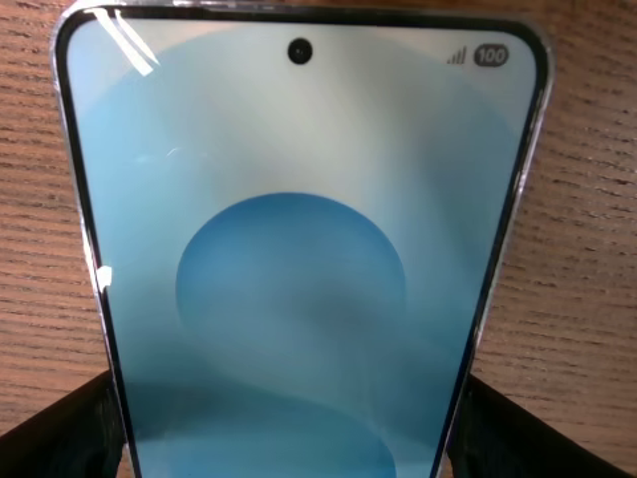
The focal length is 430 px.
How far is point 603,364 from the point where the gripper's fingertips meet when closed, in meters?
0.069

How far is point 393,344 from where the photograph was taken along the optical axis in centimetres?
8.0

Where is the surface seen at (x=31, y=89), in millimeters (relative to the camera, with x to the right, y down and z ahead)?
(-47, -24, 67)

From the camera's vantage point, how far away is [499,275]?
0.086 metres

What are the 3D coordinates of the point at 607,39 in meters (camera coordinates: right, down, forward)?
(0.044, -0.031, 0.069)

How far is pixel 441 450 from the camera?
3.67 inches

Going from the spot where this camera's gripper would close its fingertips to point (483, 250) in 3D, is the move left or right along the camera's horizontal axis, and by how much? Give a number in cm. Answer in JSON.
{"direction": "right", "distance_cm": 3.4}

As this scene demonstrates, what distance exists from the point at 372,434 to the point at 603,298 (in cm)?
5.4

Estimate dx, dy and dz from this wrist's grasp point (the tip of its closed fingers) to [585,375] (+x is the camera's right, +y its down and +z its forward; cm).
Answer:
(6.6, -0.4, 0.4)

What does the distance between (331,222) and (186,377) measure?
0.136ft

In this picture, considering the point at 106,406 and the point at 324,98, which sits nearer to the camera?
the point at 324,98

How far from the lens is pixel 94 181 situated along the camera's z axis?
0.064m

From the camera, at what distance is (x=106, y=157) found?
0.206ft

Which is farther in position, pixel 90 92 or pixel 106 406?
pixel 106 406

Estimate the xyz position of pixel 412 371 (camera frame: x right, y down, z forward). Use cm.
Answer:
(1.8, 2.5, 8.3)

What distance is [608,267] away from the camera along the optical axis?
0.284 ft

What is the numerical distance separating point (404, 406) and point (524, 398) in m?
0.034

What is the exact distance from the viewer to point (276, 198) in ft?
0.219

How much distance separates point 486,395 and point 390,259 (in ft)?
0.111

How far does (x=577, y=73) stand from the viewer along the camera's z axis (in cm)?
7.0

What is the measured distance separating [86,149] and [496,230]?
2.58 inches

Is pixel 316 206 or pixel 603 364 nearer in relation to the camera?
pixel 316 206

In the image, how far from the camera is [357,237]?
7.0 centimetres

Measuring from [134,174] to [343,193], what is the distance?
0.032 meters
